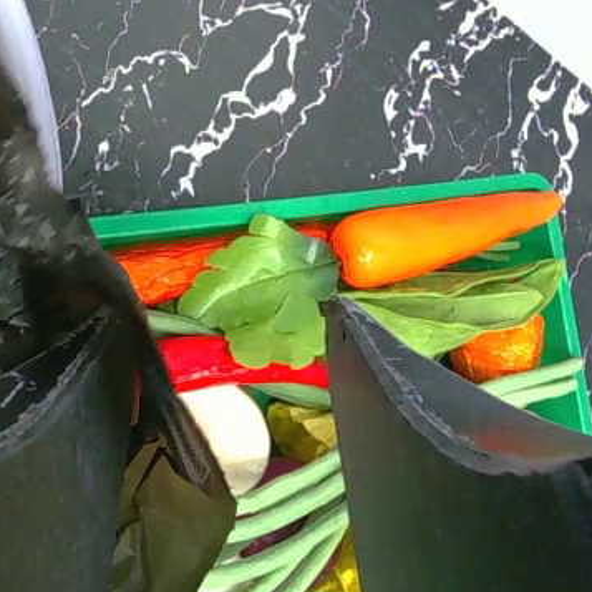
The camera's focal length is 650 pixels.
**How wide should I open the fingers to get around the carrot at [388, 244]? A rough figure will do. Reply in plain English.**
Looks like 0.04 m.

**What's the as-the-crow-flies distance from the carrot at [388, 244] to the leaf at [440, 310]? A rough figure will do. Reply in plain English.**
It comes to 0.06 m.

